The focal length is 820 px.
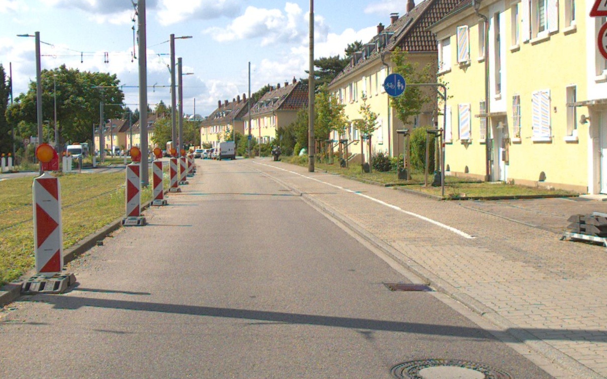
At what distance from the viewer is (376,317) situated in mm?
7527

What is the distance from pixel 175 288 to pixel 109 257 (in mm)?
2867

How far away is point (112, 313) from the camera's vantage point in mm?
7552

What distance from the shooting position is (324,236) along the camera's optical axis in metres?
14.1

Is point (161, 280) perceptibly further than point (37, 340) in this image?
Yes

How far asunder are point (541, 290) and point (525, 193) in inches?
530

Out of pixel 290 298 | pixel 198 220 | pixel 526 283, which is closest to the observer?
pixel 290 298

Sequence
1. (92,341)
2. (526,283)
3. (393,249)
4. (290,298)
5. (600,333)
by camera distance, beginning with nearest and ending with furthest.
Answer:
(92,341) < (600,333) < (290,298) < (526,283) < (393,249)

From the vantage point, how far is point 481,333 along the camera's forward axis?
700 centimetres

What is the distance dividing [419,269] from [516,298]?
2196mm

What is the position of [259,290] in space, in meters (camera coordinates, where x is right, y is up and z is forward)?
(-0.48, -1.05, 8.93)

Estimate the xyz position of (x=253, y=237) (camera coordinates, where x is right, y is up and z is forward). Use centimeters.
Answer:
(-86, -79, 1404)

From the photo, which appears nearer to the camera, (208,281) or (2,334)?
(2,334)

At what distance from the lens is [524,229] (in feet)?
46.7

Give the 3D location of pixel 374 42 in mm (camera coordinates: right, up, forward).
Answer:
(4887, 9634, 55969)

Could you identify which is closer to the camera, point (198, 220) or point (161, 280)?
point (161, 280)

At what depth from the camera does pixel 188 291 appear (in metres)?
8.81

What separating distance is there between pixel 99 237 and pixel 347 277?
536 cm

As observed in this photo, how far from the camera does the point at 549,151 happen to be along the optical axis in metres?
24.4

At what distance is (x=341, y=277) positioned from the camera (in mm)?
9967

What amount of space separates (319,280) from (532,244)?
4.29 m

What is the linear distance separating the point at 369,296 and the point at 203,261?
3.26 metres

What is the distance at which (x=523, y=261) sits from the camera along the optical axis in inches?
423
